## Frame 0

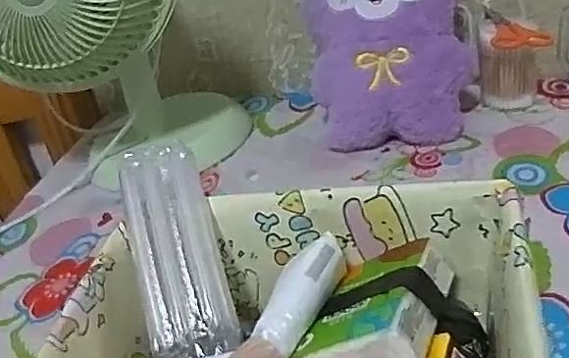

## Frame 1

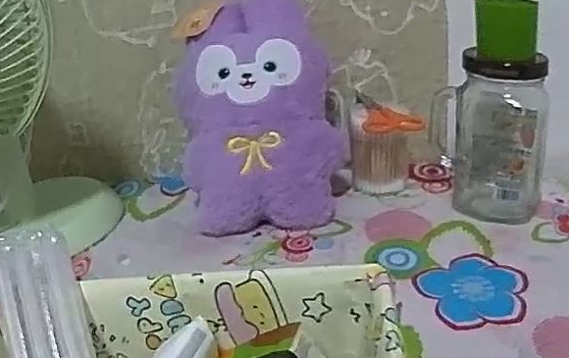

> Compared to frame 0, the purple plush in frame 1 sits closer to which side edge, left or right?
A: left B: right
A
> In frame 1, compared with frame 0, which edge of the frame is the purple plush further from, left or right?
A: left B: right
B
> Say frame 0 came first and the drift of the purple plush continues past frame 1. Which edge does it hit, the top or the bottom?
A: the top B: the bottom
B
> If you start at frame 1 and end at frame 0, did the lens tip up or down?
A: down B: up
A
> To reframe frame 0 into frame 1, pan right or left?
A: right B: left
A
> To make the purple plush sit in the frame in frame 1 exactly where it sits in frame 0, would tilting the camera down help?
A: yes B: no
A
